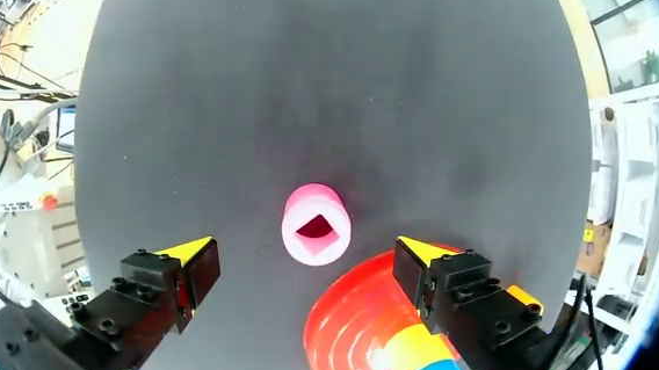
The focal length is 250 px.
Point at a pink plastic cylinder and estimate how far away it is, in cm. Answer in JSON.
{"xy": [317, 226], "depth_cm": 11.9}
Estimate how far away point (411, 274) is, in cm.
8.3
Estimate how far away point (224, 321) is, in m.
0.164
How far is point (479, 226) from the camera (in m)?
0.172
